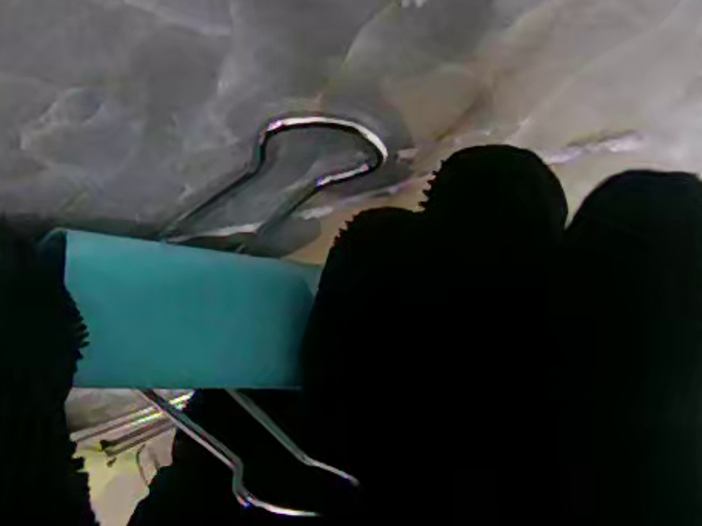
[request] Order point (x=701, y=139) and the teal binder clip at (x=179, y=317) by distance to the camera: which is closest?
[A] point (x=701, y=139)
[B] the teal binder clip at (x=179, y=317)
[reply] B
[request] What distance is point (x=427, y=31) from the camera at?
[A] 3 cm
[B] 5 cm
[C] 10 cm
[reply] C
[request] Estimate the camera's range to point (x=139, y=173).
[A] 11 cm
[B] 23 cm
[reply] A
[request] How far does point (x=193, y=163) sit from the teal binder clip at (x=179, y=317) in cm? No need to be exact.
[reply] 2 cm
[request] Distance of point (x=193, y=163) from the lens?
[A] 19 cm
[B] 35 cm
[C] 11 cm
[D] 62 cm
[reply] C
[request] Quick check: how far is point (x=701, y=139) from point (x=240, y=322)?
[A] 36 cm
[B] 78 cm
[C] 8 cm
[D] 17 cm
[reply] C
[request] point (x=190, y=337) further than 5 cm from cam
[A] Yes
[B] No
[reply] A
